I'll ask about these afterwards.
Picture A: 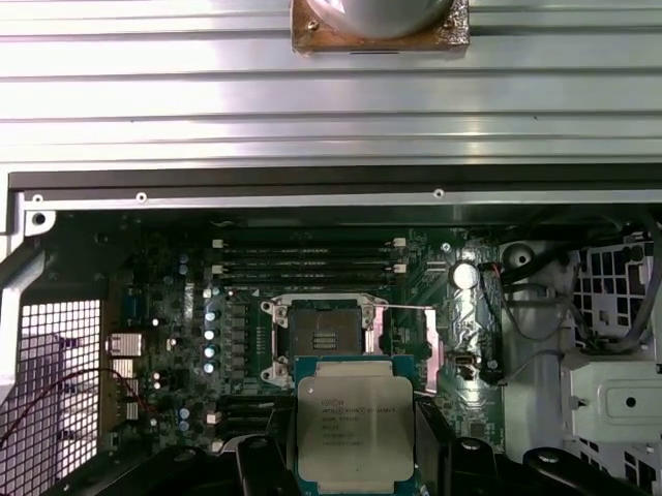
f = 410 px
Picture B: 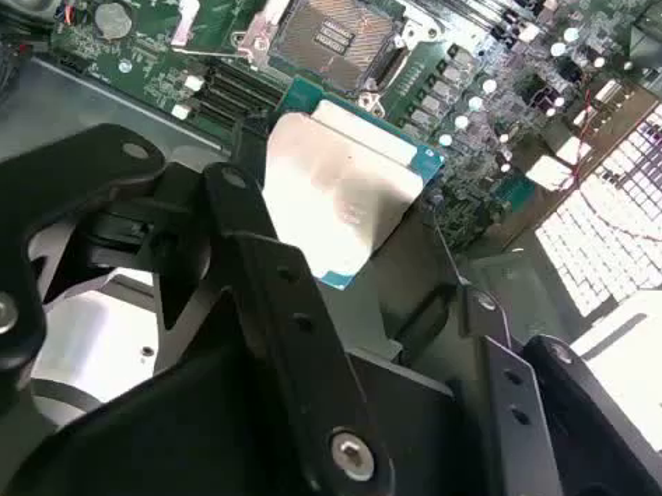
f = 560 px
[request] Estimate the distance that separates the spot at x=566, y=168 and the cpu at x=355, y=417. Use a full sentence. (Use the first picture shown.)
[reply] The actual distance between the spot at x=566, y=168 and the cpu at x=355, y=417 is close to 14.4 cm.
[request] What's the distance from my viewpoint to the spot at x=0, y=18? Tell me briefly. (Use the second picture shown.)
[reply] The depth of the spot at x=0, y=18 is 30.2 cm.
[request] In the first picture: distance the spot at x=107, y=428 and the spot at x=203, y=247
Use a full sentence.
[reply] The Euclidean distance from the spot at x=107, y=428 to the spot at x=203, y=247 measures 15.2 cm.
